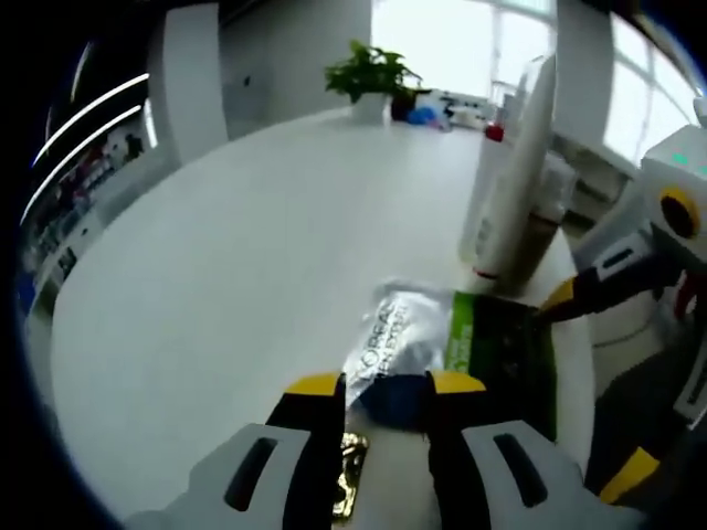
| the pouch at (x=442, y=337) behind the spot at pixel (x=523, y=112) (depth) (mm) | 78 |
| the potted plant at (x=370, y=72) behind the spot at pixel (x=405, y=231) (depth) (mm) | 392 |
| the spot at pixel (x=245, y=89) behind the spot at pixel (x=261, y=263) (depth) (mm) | 1640 |
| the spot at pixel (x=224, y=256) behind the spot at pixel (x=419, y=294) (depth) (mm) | 37 |
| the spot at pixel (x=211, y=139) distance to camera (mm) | 1797 |
